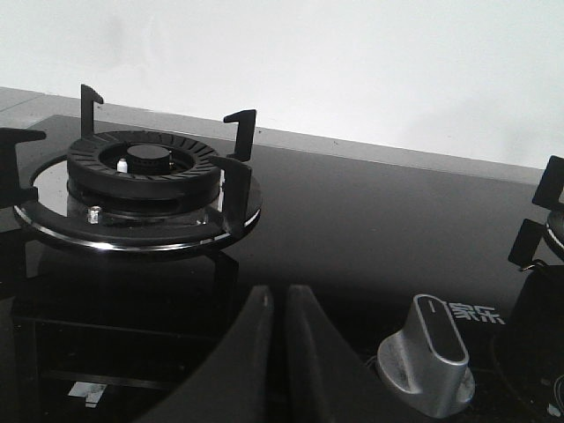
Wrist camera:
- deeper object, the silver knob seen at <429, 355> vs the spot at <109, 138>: spot at <109, 138>
